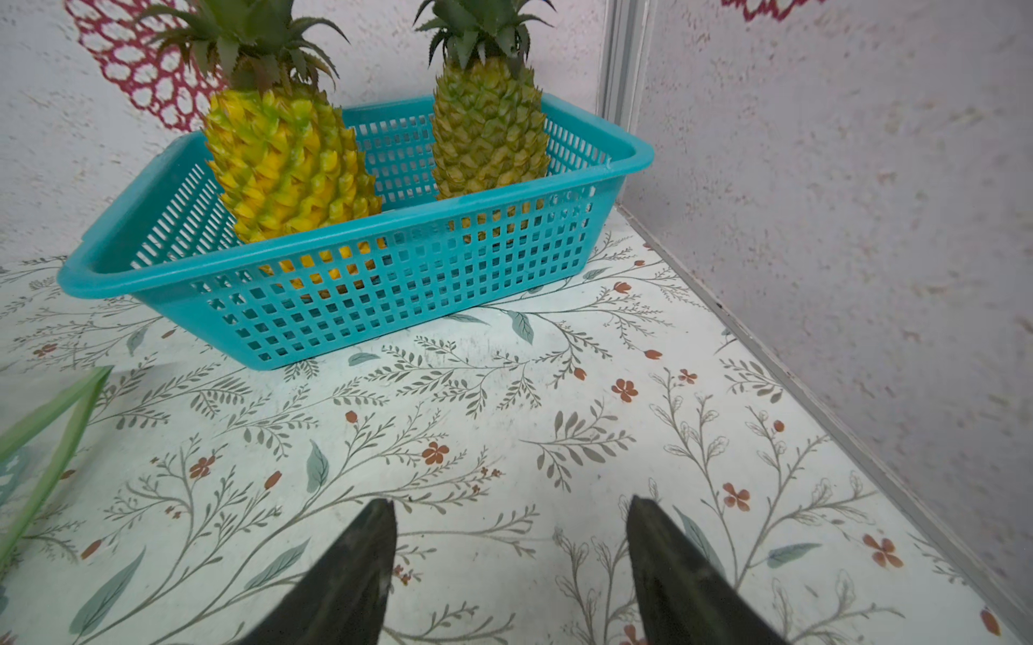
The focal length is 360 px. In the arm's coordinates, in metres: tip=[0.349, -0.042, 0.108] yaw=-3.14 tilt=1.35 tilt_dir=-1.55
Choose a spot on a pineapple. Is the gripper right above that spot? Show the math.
Pineapple: pixel (489, 119)
Where the gripper would land: (527, 627)
Error right in the image ≈ -0.020 m
Error up in the image ≈ 0.276 m
Image right, in the arm's axes = (cos(yaw), sin(yaw)) = (cos(-3.14), sin(-3.14)) = (-1.000, -0.002)
Image up, in the arm's axes = (-sin(yaw), cos(yaw)) = (0.002, -1.000)
Move = error right · image right + error up · image up = -0.020 · (-1.000, -0.002) + 0.276 · (0.002, -1.000) = (0.021, -0.276) m
Goal = tip + move = (0.349, -0.042) + (0.021, -0.276) = (0.370, -0.318) m
Distance to move = √(0.021² + (-0.276)²) = 0.277 m
Lined up (within 0.02 m)? 0.277 ≥ 0.02, so no
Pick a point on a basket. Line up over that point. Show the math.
Basket: pixel (296, 296)
Where the gripper would land: (527, 627)
Error right in the image ≈ -0.137 m
Error up in the image ≈ 0.136 m
Image right, in the arm's axes = (cos(yaw), sin(yaw)) = (cos(-3.14), sin(-3.14)) = (-1.000, -0.002)
Image up, in the arm's axes = (-sin(yaw), cos(yaw)) = (0.002, -1.000)
Move = error right · image right + error up · image up = -0.137 · (-1.000, -0.002) + 0.136 · (0.002, -1.000) = (0.137, -0.136) m
Goal = tip + move = (0.349, -0.042) + (0.137, -0.136) = (0.486, -0.178) m
Distance to move = √(0.137² + (-0.136)²) = 0.193 m
Lined up already (within 0.02 m)? 0.193 ≥ 0.02, so no
